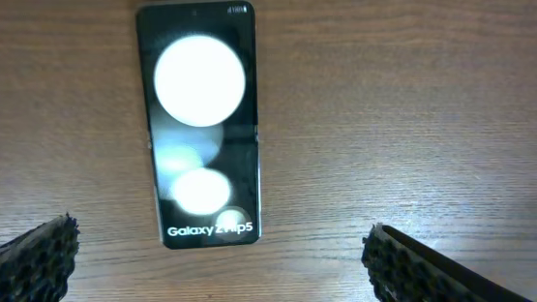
Question: Find the distance between the phone at (195, 32) and the camera.
Answer: It's roughly 7.4 inches from the lens.

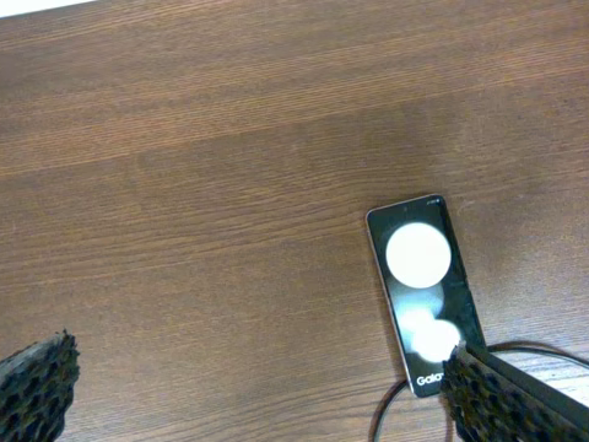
Question: Find the distance between the phone at (409, 225) and the camera.
Answer: It's roughly 13.6 inches from the lens.

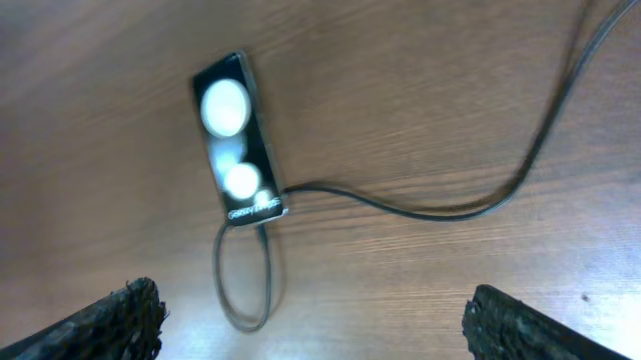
Question: Find the distance between the phone at (225, 91) and the camera.
Answer: It's roughly 12.6 inches from the lens.

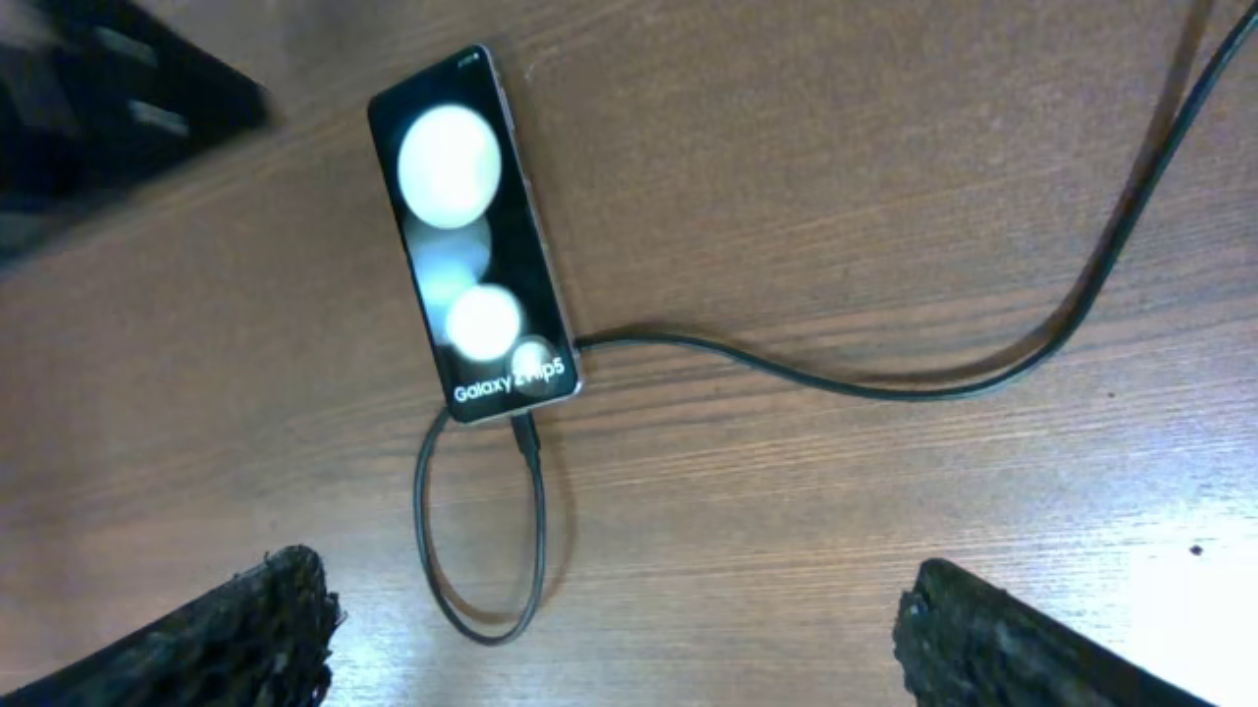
Question: Find the distance between the phone at (443, 130) and the camera.
Answer: It's roughly 11.6 inches from the lens.

